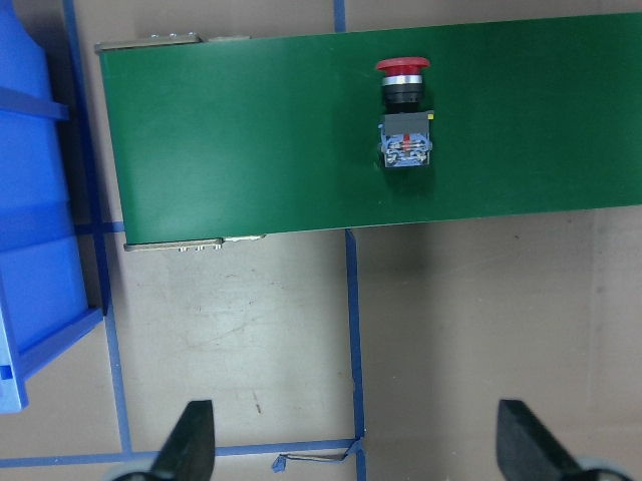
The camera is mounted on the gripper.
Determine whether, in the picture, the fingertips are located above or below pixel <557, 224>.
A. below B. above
A. below
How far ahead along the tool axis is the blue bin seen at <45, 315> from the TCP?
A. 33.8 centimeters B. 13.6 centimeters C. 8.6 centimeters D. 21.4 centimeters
D. 21.4 centimeters
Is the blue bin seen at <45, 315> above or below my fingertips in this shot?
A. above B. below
A. above
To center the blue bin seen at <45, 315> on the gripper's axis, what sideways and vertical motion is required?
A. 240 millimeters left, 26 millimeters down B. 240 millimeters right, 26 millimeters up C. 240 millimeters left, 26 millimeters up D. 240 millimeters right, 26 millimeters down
A. 240 millimeters left, 26 millimeters down
